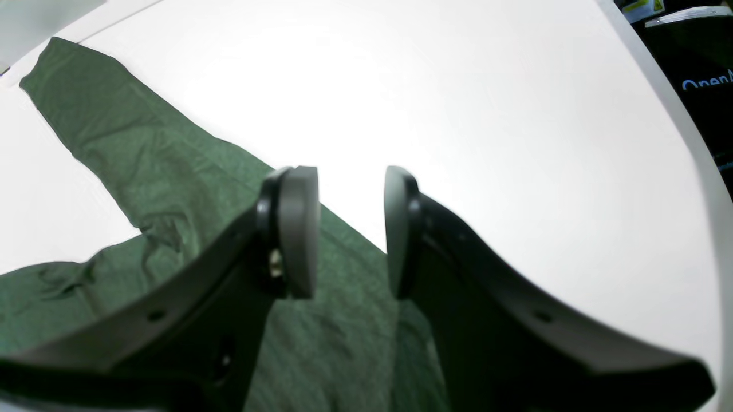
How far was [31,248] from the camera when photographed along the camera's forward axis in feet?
1.134

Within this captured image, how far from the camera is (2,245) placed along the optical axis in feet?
1.182

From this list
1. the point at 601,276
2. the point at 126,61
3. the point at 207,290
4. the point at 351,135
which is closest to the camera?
the point at 207,290

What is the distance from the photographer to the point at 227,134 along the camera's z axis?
0.328m

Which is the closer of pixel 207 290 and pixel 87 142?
pixel 207 290

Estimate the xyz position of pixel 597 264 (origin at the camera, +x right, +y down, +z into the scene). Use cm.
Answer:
(15.9, 4.0, 21.4)

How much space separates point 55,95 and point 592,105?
2.094 ft

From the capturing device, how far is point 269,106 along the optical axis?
326mm

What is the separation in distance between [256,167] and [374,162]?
117mm

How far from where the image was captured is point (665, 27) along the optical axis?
0.253 m

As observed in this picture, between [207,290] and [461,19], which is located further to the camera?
[461,19]

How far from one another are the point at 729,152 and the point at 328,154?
0.981 ft

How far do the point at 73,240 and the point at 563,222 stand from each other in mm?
472

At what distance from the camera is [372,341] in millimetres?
233

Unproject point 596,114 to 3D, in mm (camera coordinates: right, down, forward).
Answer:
(182, -73, 246)

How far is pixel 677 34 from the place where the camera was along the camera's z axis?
0.816ft

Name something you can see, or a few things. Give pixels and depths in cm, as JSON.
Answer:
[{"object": "black stand", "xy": [699, 75], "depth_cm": 23.5}, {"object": "T-shirt", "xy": [161, 166], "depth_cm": 33.7}]

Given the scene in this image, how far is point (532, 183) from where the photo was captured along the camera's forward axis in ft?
0.792
